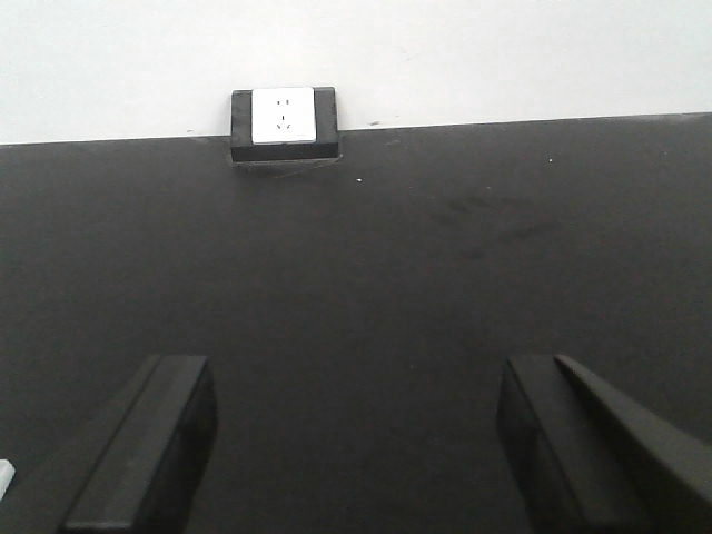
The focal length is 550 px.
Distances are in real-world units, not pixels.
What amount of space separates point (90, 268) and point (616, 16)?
28.79 inches

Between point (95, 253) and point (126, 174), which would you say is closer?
point (95, 253)

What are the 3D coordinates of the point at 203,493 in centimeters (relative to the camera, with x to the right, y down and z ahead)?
(-10.3, 16.6, 37.4)

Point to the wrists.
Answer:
[150,445]

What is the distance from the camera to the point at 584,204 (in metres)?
0.649

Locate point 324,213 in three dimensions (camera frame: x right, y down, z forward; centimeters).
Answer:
(-3.7, -4.2, 64.9)

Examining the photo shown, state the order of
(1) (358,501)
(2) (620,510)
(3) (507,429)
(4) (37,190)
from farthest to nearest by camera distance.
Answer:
(4) (37,190), (1) (358,501), (3) (507,429), (2) (620,510)

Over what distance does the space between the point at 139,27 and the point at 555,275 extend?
1.960ft

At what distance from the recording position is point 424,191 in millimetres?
680

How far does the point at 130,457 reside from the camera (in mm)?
84

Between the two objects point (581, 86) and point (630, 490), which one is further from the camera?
point (581, 86)

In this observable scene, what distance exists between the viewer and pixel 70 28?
71.5cm

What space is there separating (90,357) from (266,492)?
0.207 meters

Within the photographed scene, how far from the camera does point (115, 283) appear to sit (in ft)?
1.815

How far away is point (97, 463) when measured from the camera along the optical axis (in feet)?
0.269

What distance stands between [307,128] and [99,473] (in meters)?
0.695

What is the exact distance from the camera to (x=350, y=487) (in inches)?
14.79

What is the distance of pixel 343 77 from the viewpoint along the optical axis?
0.778m
